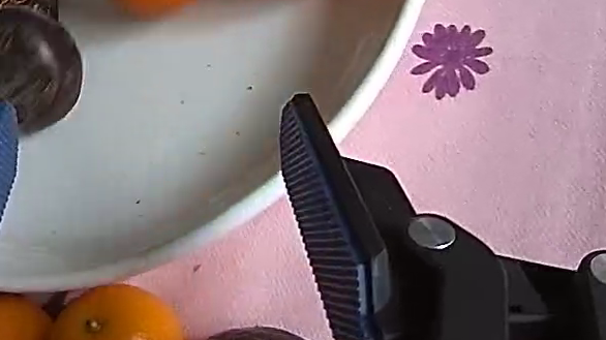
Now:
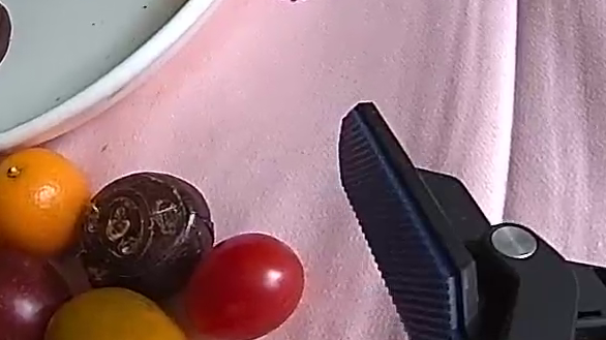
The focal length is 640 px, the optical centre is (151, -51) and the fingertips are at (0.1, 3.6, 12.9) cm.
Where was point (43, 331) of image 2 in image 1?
out of view
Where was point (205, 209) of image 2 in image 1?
out of view
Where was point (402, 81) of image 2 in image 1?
[572, 225]
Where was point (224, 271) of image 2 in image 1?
out of view
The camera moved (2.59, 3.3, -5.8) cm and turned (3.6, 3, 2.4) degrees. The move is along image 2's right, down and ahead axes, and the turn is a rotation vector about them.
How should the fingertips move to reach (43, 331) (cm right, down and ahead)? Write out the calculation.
In image 1: out of view, so can't triangulate
Depth by eye ≈ 15.5 cm
Right of the camera ≈ -3.0 cm
Down from the camera ≈ 10.7 cm
From the fingertips = (right, down, depth) − fingertips = (-3.0, 10.7, 15.5) − (0.1, 3.6, 12.9) = (-3.1, 7.1, 2.6) cm
If I closed now, would that point be between the fingertips? no
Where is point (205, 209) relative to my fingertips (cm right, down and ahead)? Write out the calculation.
In image 1: out of view, so can't triangulate
Depth by eye ≈ 17.7 cm
Right of the camera ≈ 1.6 cm
Down from the camera ≈ 7.6 cm
From the fingertips = (right, down, depth) − fingertips = (1.6, 7.6, 17.7) − (0.1, 3.6, 12.9) = (1.5, 4.0, 4.8) cm
If I closed now, would that point be between the fingertips? no
